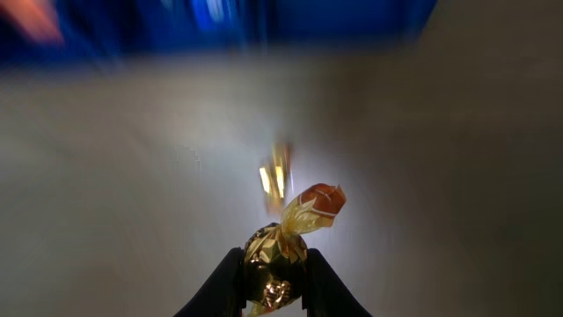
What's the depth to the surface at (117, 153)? 23.6 centimetres
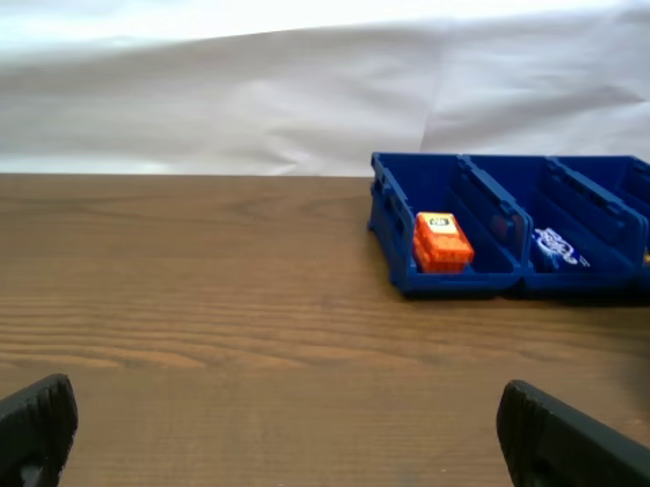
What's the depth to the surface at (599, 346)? 37.5 centimetres
